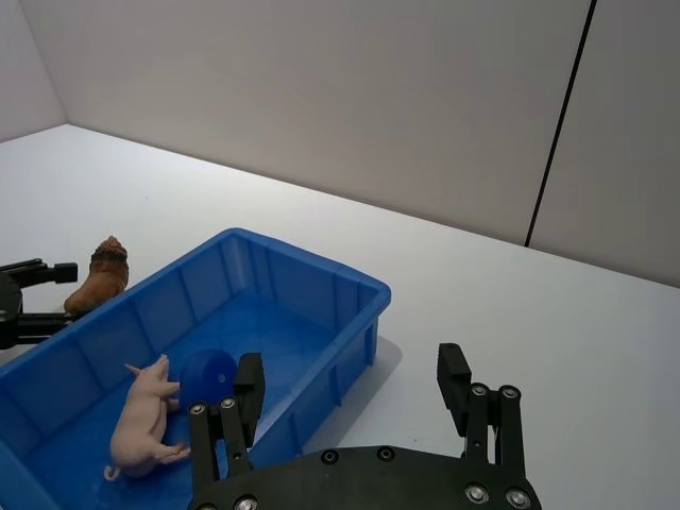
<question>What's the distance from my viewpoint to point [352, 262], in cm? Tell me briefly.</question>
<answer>The depth of point [352, 262] is 47.5 centimetres.</answer>
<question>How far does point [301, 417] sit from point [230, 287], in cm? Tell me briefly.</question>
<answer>As the crow flies, point [230, 287] to point [301, 417] is 18.1 centimetres.</answer>
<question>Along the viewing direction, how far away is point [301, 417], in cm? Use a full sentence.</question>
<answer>Seen from the camera, point [301, 417] lies at a depth of 27.0 centimetres.</answer>
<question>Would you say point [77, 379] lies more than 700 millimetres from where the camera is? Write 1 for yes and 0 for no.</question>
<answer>0</answer>
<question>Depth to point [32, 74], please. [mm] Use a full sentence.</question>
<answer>From where the picture was taken, point [32, 74] is about 816 millimetres away.</answer>
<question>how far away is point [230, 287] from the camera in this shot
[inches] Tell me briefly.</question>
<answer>The camera sees point [230, 287] at a depth of 16.3 inches.</answer>
